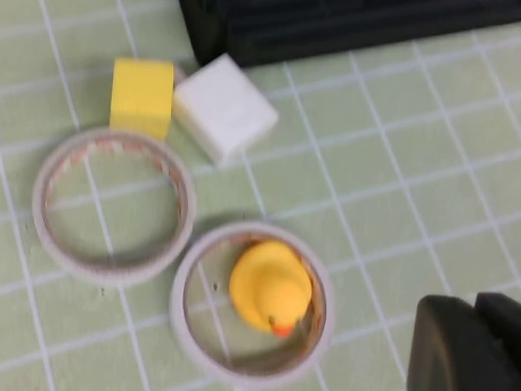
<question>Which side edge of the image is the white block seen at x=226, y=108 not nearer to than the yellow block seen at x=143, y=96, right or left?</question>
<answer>left</answer>
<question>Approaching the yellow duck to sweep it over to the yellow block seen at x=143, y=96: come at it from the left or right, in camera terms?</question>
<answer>right</answer>
